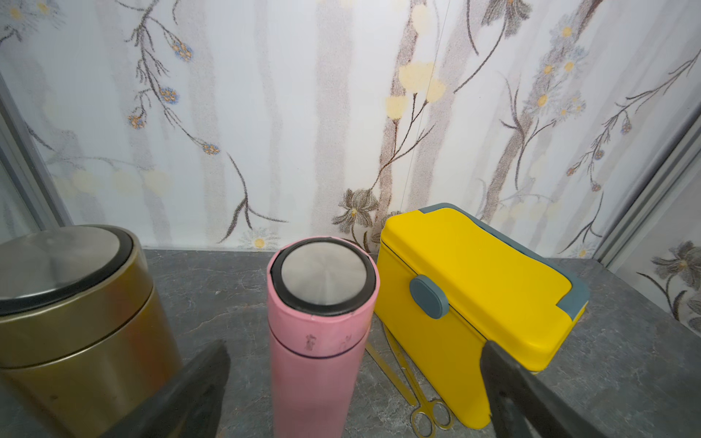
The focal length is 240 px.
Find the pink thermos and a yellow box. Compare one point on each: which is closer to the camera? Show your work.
Pink thermos: pixel (316, 371), depth ≈ 13.3 cm
Yellow box: pixel (474, 303), depth ≈ 22.8 cm
Compare the depths: 13.3 < 22.8
Closer: pink thermos
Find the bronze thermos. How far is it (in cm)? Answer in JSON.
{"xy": [75, 322], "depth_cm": 10.3}
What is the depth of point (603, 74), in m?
0.43
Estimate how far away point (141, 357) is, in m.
0.14
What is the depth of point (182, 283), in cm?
35.8
